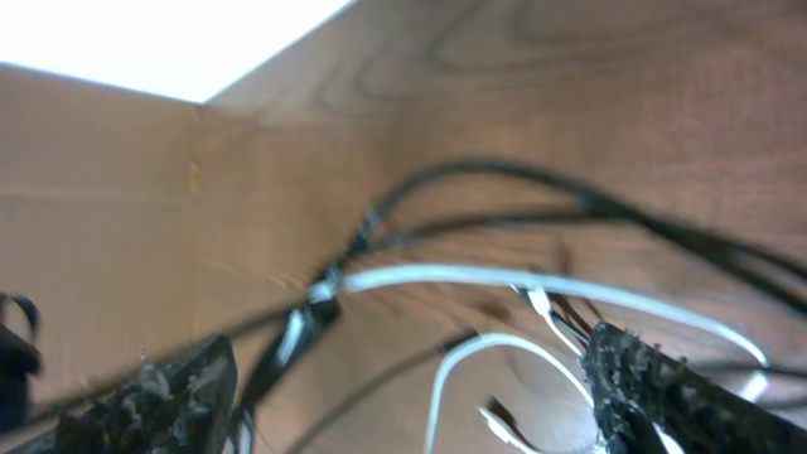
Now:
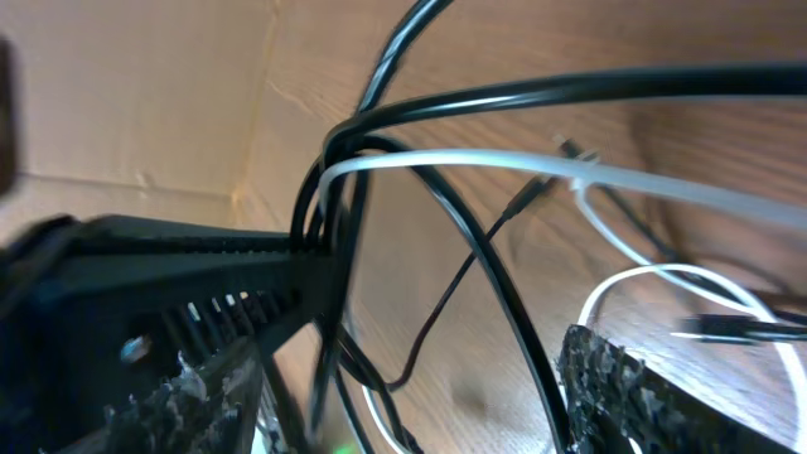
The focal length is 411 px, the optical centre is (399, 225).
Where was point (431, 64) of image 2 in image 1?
[322, 217]
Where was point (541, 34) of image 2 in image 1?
[383, 183]
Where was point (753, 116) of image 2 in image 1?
[498, 207]
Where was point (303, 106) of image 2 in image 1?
[233, 271]
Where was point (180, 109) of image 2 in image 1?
[119, 304]
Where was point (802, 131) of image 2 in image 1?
[519, 210]
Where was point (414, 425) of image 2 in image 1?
out of view
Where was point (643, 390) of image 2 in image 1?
on the gripper
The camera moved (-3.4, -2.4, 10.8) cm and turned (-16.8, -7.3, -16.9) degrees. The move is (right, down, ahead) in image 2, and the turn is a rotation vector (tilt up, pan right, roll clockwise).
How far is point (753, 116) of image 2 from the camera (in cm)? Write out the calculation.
In image 1: (498, 207)
Lens distortion: small
Without the rotation = (498, 207) rotated by (16.8, 7.3, 16.9) degrees = (581, 121)
Parallax in x = 581 - 753 = -172 px
Pixels from centre = 581 - 399 = 182 px
Depth = (focal length * move right - pixels from centre * move ahead) / parallax = (411 * (-3.4) - 182 * 10.8) / (-172) = (-1397.4 - 1965.6) / (-172) = -3363 / (-172) = 19.6 cm
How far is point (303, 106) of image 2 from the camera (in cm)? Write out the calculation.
In image 1: (233, 271)
Lens distortion: small
Without the rotation = (233, 271) rotated by (16.8, 7.3, 16.9) degrees = (299, 109)
Parallax in x = 299 - 303 = -4 px, too small to triangulate
Estimated depth: about 62.6 cm
